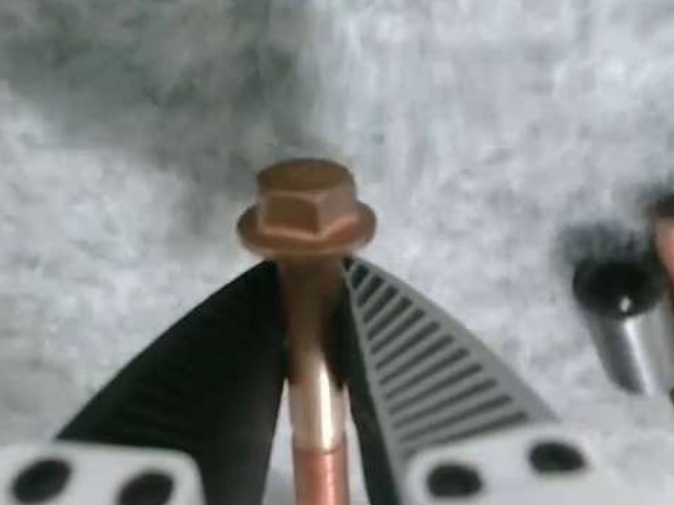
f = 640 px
the black sleeve at column 620, row 322 width, estimated (m) = 0.017
farther from viewpoint the black sleeve at column 620, row 322 vs the copper bolt at column 308, row 208 = black sleeve
